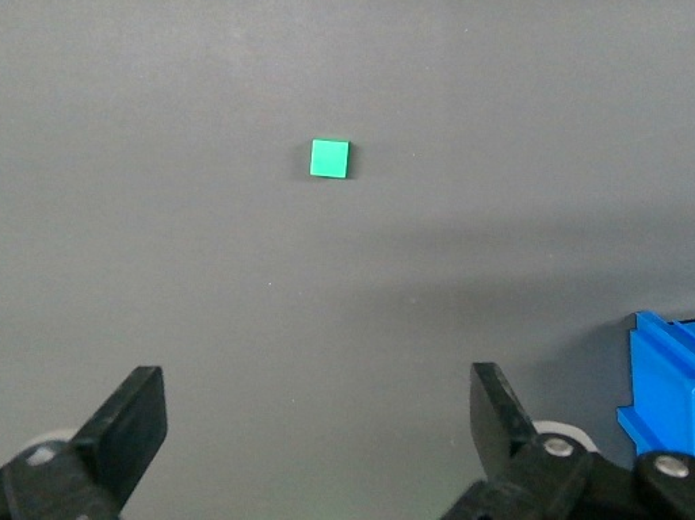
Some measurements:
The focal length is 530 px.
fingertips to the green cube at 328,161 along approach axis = 38 centimetres.
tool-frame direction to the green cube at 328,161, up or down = Up.
